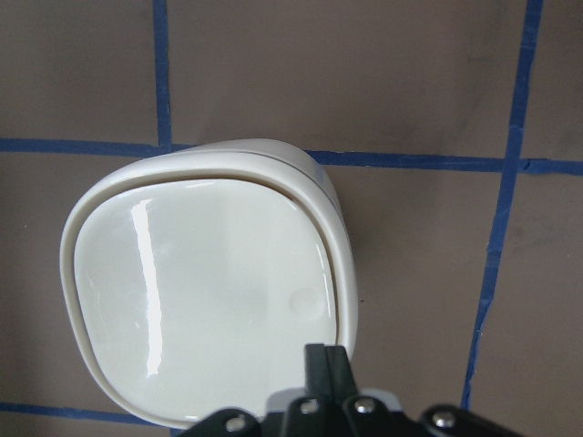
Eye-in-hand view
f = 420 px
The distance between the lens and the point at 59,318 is 349 mm.
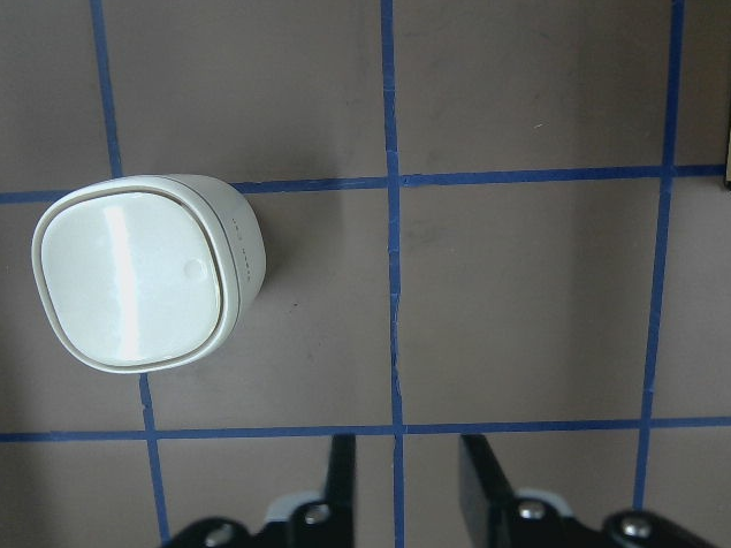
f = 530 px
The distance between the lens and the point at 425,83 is 450 mm.
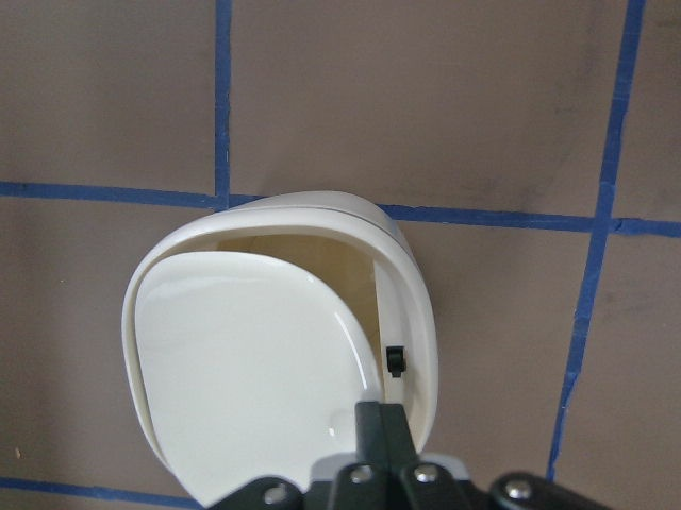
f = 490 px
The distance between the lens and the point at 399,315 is 196 mm.
